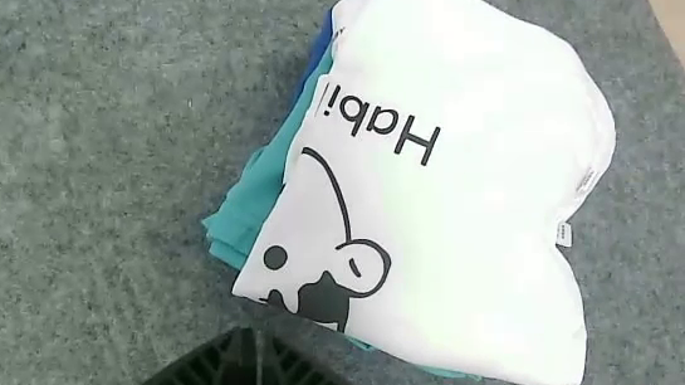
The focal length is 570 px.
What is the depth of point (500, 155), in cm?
25.7
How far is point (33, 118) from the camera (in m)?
0.29
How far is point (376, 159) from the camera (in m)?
0.26
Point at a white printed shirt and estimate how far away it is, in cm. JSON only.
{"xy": [446, 178], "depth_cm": 25.4}
